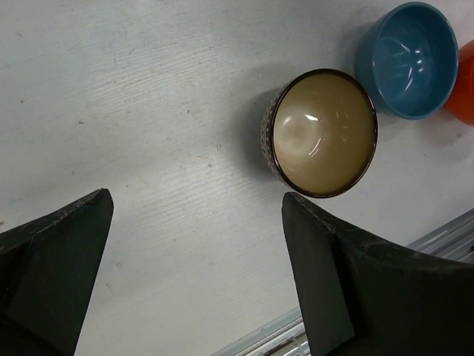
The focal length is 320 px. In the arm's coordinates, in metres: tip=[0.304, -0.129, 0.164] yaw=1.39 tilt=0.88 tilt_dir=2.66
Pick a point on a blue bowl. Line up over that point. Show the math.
Blue bowl: pixel (409, 59)
Going straight down, the gripper lands at: (147, 172)
Gap right in the picture ≈ 0.296 m
Gap up in the picture ≈ 0.123 m
Picture right, in the arm's axes = (cos(yaw), sin(yaw)) = (cos(1.39), sin(1.39)) = (0.180, 0.984)
Picture up, in the arm's axes = (-sin(yaw), cos(yaw)) = (-0.984, 0.180)
Move = gap right × picture right + gap up × picture up = 0.296 × (0.180, 0.984) + 0.123 × (-0.984, 0.180) = (-0.068, 0.313) m
Target = tip + move = (0.304, -0.129) + (-0.068, 0.313) = (0.236, 0.184) m
Distance to move = √((-0.068)² + 0.313²) = 0.320 m
Lined up before the move (within 0.02 m)? 0.320 ≥ 0.02, so no
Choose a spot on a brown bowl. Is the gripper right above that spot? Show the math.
Brown bowl: pixel (323, 131)
Going straight down, the gripper lands at: (147, 172)
Gap right in the picture ≈ 0.176 m
Gap up in the picture ≈ 0.038 m
Picture right, in the arm's axes = (cos(yaw), sin(yaw)) = (cos(1.39), sin(1.39)) = (0.180, 0.984)
Picture up, in the arm's axes = (-sin(yaw), cos(yaw)) = (-0.984, 0.180)
Move = gap right × picture right + gap up × picture up = 0.176 × (0.180, 0.984) + 0.038 × (-0.984, 0.180) = (-0.006, 0.180) m
Target = tip + move = (0.304, -0.129) + (-0.006, 0.180) = (0.298, 0.051) m
Distance to move = √((-0.006)² + 0.180²) = 0.180 m
Lined up (within 0.02 m)? 0.180 ≥ 0.02, so no
